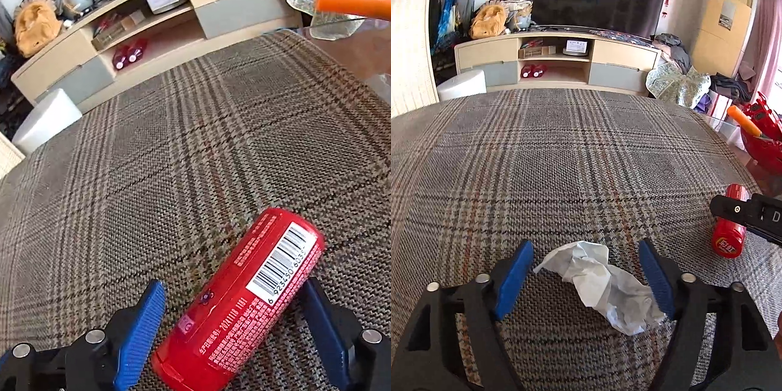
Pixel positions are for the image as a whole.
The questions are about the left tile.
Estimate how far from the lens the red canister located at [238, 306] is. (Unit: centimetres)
Somewhere near 10.1 centimetres.
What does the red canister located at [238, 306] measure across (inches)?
About 1.3 inches, judging by the image.
